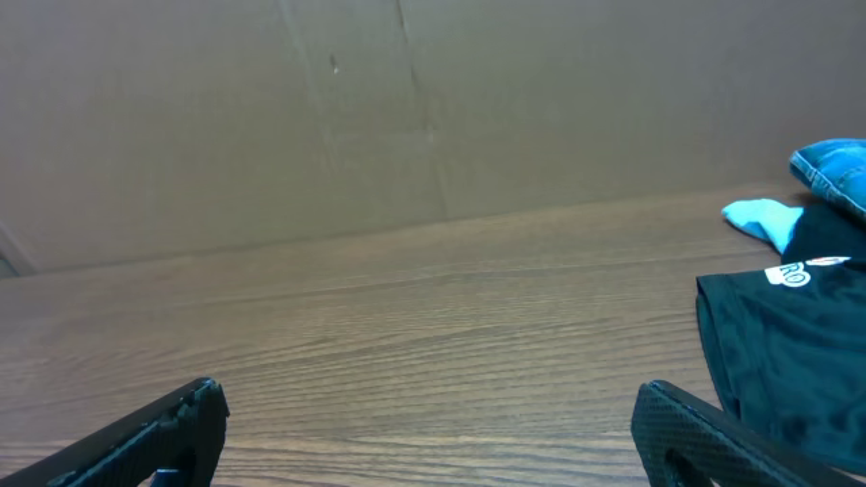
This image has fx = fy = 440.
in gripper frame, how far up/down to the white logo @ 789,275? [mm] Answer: Down by 96 millimetres.
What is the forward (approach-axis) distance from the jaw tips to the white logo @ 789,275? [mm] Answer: 234 millimetres.
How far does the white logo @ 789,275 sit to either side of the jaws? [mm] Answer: Right by 285 millimetres.
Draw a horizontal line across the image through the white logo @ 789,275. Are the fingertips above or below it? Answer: Below.
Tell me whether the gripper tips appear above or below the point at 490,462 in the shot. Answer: Above.
